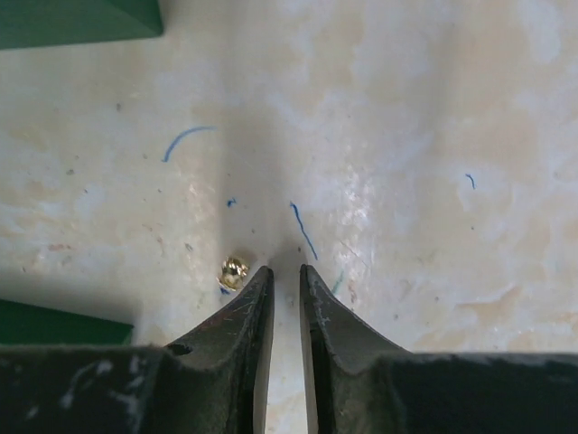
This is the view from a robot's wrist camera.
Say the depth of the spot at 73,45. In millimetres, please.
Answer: Approximately 127 millimetres.
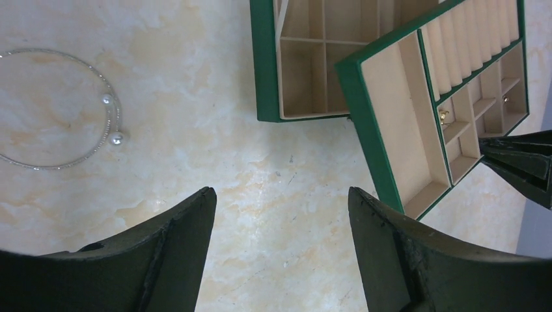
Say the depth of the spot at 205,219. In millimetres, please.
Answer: Approximately 129 millimetres.
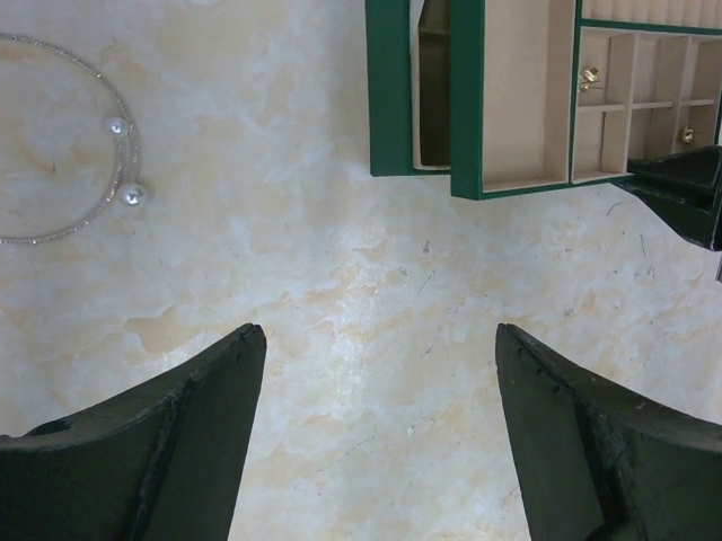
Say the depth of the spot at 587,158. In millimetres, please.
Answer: Approximately 292 millimetres.
